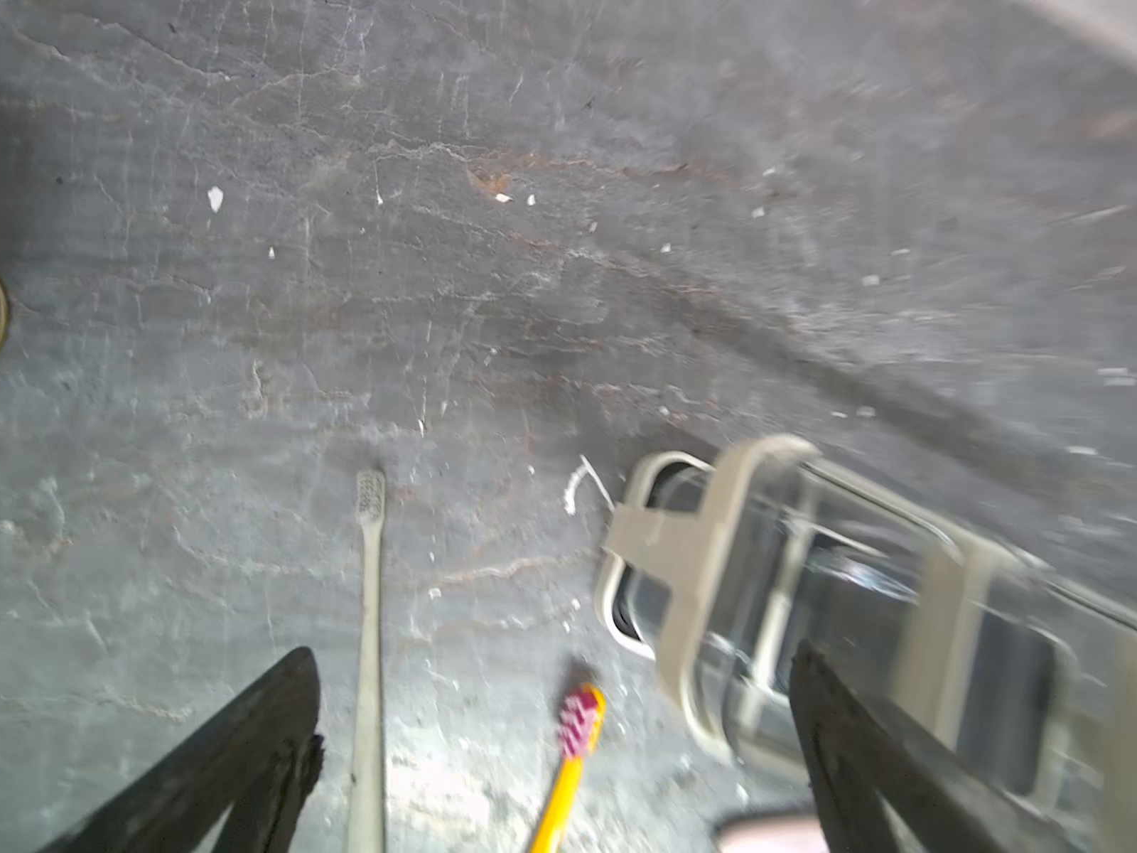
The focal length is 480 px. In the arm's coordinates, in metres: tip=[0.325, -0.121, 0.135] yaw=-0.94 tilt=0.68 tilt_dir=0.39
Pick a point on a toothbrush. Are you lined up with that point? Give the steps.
Toothbrush: at (583, 706)
Going straight down, the gripper lands at: (505, 582)
Gap right in the image ≈ 0.033 m
Gap up in the image ≈ -0.046 m
Image right, in the arm's axes = (cos(yaw), sin(yaw)) = (cos(-0.94), sin(-0.94)) = (0.590, -0.808)
Image up, in the arm's axes = (-sin(yaw), cos(yaw)) = (0.808, 0.590)
Move = gap right · image right + gap up · image up = 0.033 · (0.590, -0.808) + (-0.046) · (0.808, 0.590) = (-0.018, -0.054) m
Goal = tip + move = (0.325, -0.121) + (-0.018, -0.054) = (0.307, -0.175) m
Distance to move = √((-0.018)² + (-0.054)²) = 0.057 m
Lined up (within 0.02 m)? 0.057 ≥ 0.02, so no
